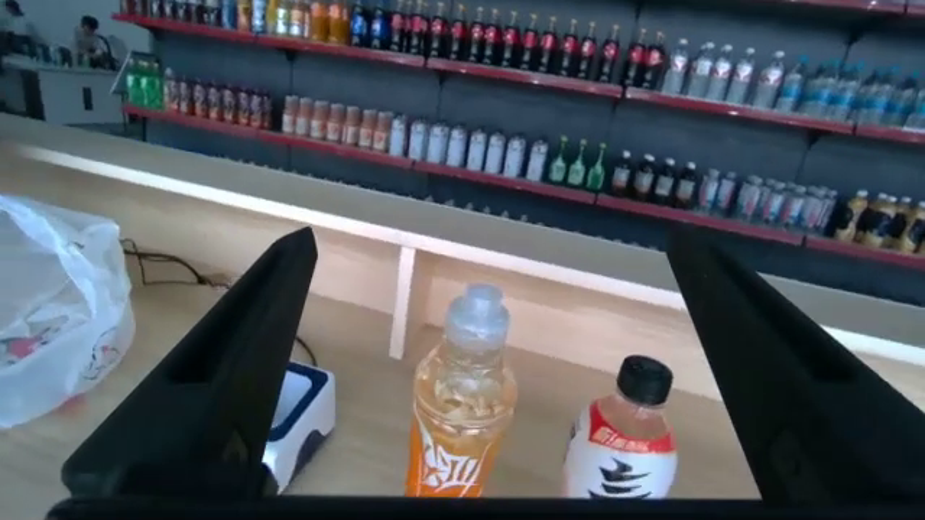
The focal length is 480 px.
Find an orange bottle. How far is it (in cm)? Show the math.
Pixel: (463, 405)
Edges: (414, 388), (517, 395)
Size in pixels = sqrt((517 - 414)^2 + (395 - 388)^2) = 103 px
Physical size: about 6.4 cm
Distance from the camera = focal length * physical size / size in pixels = 480 * 6.4 / 103 = 29.8 cm
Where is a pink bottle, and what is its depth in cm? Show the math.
Pixel: (622, 448)
Edges: (574, 426), (669, 426)
Size in pixels = 669 - 574 = 95 px
Physical size: about 5.3 cm
Distance from the camera = focal length * physical size / size in pixels = 480 * 5.3 / 95 = 26.8 cm
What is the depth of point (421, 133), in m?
2.086
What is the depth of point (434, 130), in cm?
207.0
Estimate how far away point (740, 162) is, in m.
1.915
